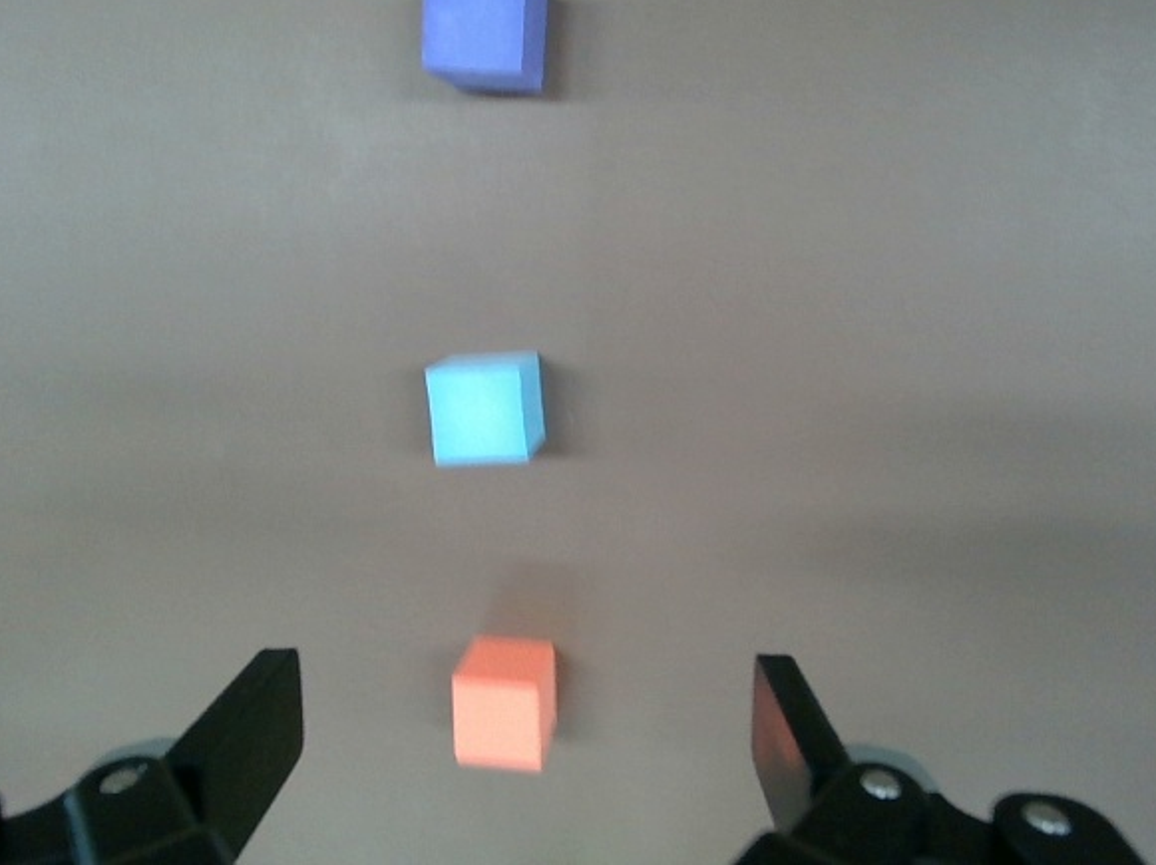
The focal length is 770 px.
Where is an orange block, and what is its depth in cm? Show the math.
Position in the image: (504, 681)
Opposite edges: (504, 637), (504, 768)
Size in the image = 768 - 637 = 131 px
Real size ~ 9.0 cm
Depth = focal length * real size / size in the image = 770 * 9.0 / 131 = 52.9 cm
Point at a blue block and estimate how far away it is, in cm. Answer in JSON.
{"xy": [482, 0], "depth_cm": 43.4}
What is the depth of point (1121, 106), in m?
0.46
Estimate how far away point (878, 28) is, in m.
0.47
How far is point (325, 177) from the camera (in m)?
0.53
